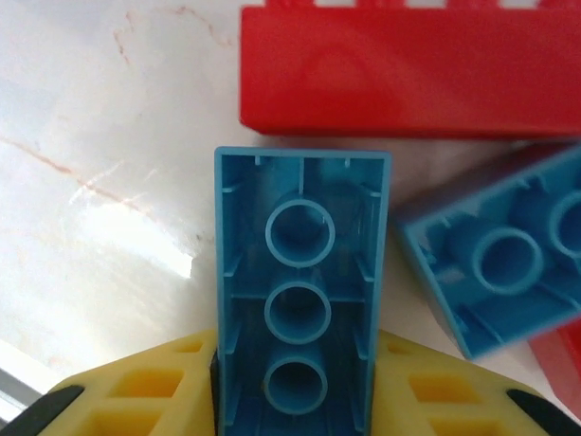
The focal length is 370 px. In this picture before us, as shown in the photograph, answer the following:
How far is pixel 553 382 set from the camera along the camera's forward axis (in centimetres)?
9.4

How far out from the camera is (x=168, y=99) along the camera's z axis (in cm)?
9.2

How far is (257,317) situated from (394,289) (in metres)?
0.037

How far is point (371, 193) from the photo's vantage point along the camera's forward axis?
0.074 m

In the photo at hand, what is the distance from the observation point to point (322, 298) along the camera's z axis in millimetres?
77

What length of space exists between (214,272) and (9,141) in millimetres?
64

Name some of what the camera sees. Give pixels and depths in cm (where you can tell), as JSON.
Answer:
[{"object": "tabletop", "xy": [100, 131], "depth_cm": 9.4}, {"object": "blue brick", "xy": [299, 292]}, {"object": "red brick", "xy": [413, 69], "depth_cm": 6.1}]

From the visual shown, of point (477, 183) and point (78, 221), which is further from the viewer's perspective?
point (78, 221)

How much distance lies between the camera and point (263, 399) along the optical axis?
89 mm

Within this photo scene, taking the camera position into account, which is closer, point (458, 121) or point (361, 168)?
point (458, 121)

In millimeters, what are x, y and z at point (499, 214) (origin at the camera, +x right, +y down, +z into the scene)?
(46, -1, 82)

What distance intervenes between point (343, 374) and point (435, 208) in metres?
0.045

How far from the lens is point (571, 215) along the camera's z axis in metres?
0.075

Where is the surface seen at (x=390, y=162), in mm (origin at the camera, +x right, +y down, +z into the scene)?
(18, -10, 69)

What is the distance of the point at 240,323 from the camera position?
0.280 feet

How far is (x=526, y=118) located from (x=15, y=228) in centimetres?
12.2

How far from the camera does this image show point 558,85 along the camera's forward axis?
0.061 m

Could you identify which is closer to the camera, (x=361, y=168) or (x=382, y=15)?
(x=382, y=15)
